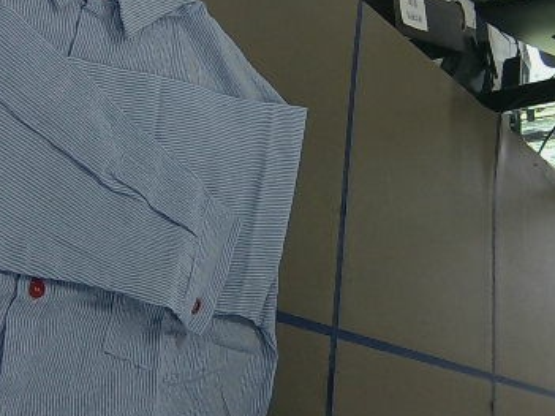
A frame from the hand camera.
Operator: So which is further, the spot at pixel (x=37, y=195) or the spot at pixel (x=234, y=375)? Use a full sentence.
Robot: Looking at the spot at pixel (x=37, y=195) and the spot at pixel (x=234, y=375), the one further back is the spot at pixel (x=234, y=375).
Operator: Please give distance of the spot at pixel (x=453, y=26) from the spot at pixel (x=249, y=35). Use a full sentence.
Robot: The straight-line distance between the spot at pixel (x=453, y=26) and the spot at pixel (x=249, y=35) is 59.9 cm.
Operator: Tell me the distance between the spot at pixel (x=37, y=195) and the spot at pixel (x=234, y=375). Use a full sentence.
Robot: The segment joining the spot at pixel (x=37, y=195) and the spot at pixel (x=234, y=375) has a length of 25.2 cm.
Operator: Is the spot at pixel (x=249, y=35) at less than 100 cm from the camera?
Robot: Yes
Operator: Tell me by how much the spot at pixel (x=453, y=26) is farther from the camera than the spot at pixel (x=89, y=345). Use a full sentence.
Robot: How much farther the spot at pixel (x=453, y=26) is than the spot at pixel (x=89, y=345) from the camera: 67.8 cm.
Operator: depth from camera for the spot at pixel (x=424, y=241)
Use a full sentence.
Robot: The distance from the camera to the spot at pixel (x=424, y=241) is 97.1 cm.
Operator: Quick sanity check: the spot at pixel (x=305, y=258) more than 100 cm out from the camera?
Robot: No
